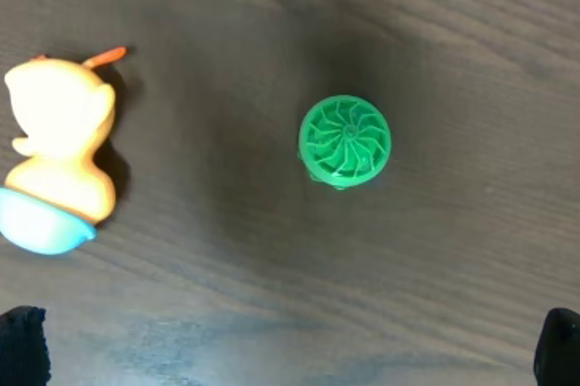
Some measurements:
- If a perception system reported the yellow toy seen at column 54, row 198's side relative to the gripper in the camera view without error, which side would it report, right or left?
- left
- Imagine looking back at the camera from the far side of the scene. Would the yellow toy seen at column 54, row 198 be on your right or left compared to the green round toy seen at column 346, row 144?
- right
